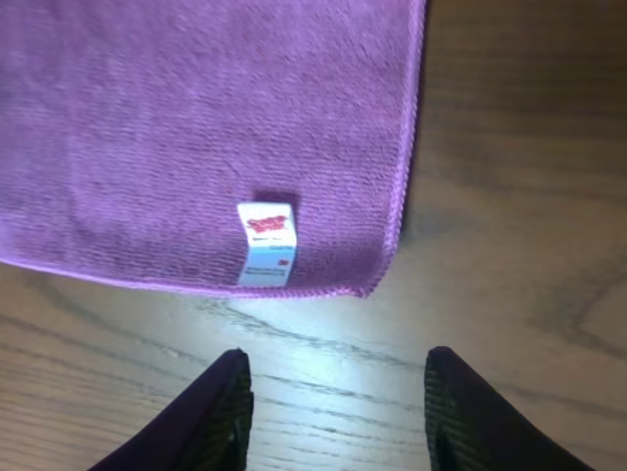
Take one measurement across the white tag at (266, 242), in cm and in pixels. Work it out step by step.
True size ≈ 3.3 cm
Edge pixels: (266, 203), (266, 285)
Size in pixels = 285 - 203 = 82 px
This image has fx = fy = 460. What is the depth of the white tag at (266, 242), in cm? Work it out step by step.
Distance = focal length × true size / size in pixels = 460 × 3.3 / 82 = 18.5 cm
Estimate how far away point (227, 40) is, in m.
0.18
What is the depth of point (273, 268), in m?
0.18
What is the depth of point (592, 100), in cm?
15.5
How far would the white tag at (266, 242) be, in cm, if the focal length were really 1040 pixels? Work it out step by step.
Distance = focal length × true size / size in pixels = 1040 × 3.3 / 82 = 41.9 cm
